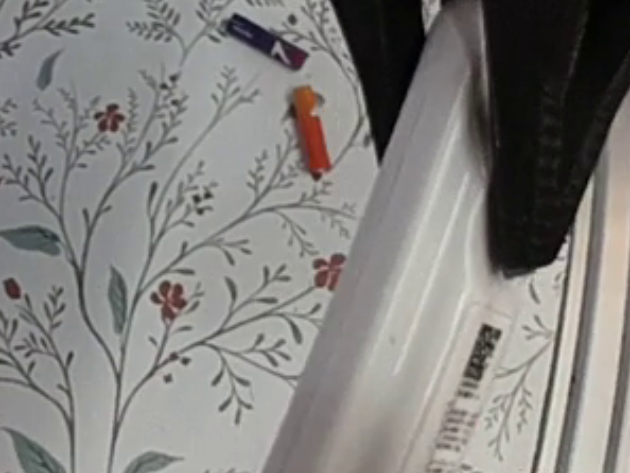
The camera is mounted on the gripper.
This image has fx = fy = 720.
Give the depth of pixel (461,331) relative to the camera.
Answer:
Roughly 12.3 centimetres from the viewpoint.
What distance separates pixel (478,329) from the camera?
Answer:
12.6 centimetres, roughly.
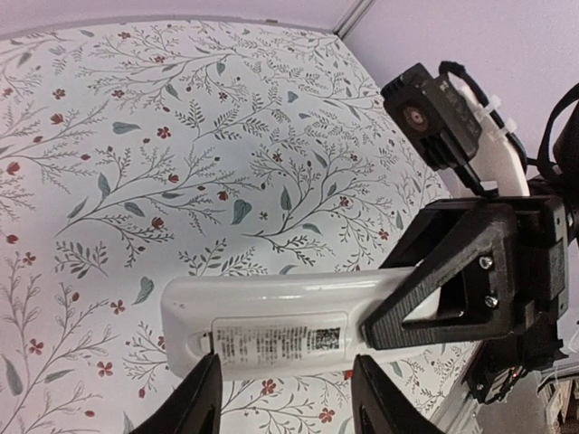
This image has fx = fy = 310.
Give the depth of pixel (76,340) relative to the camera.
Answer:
Roughly 19.6 centimetres from the viewpoint.
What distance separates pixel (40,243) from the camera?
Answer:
21.1 centimetres, roughly.
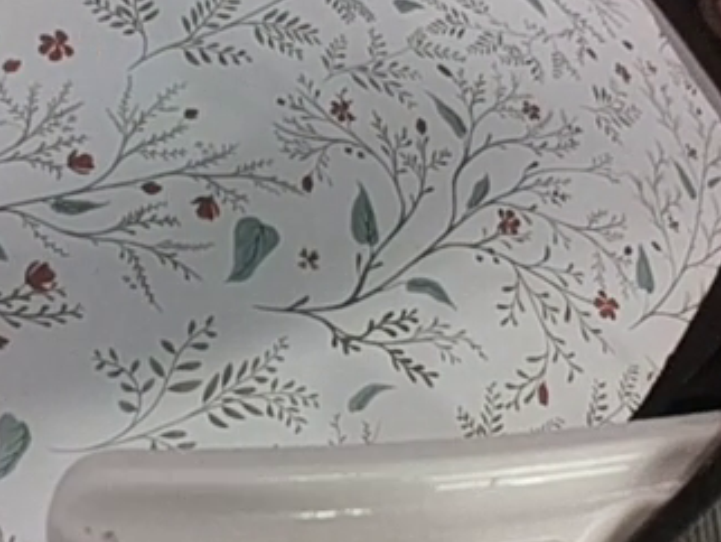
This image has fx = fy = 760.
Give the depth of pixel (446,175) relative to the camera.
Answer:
Roughly 39.1 centimetres from the viewpoint.
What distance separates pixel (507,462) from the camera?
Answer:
11.3 centimetres, roughly.
